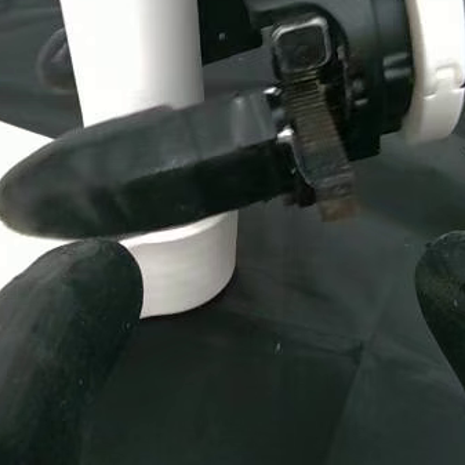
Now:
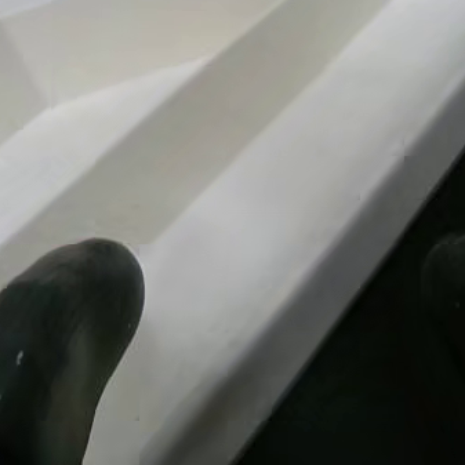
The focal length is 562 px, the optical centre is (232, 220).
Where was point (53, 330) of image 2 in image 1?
on the gripper
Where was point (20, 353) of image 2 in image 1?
on the gripper
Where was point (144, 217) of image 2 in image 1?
out of view
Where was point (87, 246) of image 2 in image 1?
on the gripper
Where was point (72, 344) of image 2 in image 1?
on the gripper
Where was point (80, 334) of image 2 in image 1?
on the gripper
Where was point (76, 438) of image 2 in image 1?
on the gripper
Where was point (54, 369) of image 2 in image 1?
on the gripper
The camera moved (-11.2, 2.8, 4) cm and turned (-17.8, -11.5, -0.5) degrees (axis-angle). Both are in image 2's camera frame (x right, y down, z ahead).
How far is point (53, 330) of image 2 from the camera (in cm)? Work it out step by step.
In image 1: it moves with the camera, so can't triangulate
Estimated depth ≈ 6.7 cm
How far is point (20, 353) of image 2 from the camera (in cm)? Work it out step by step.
In image 1: it moves with the camera, so can't triangulate
Estimated depth ≈ 6.2 cm
